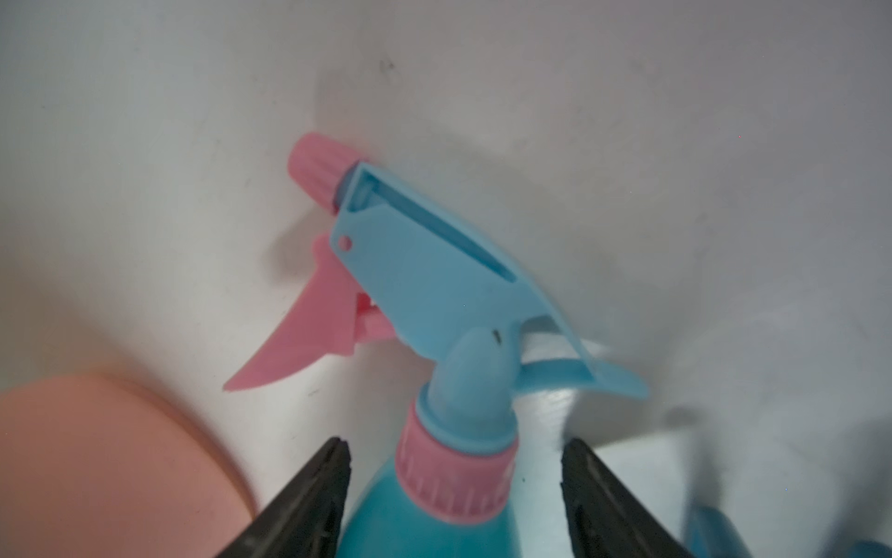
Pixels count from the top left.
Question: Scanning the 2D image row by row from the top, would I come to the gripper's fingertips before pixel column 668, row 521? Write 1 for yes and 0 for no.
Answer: 1

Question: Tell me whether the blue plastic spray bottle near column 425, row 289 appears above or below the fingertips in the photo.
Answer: above

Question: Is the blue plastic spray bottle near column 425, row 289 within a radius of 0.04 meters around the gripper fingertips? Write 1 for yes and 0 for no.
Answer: 0

